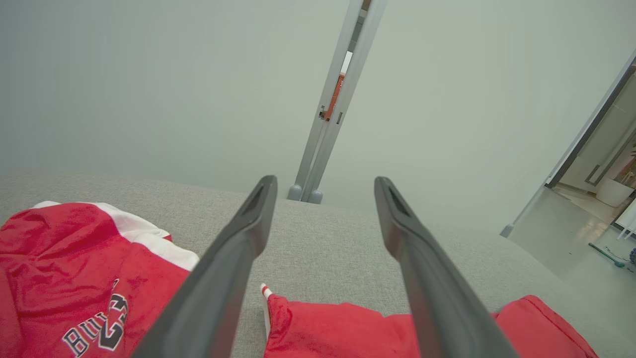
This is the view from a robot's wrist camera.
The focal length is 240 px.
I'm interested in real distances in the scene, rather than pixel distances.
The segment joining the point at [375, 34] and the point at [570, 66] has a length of seventy centimetres.
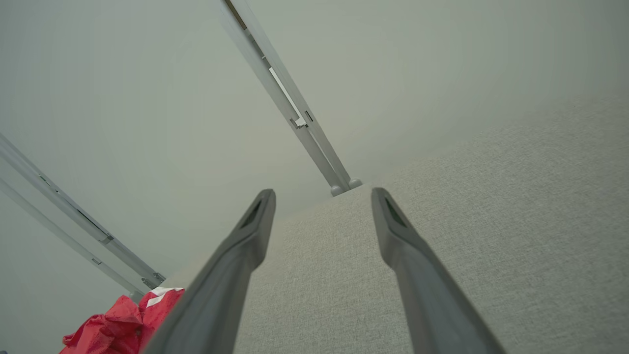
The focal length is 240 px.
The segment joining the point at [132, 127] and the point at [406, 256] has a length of ninety-eight centimetres.
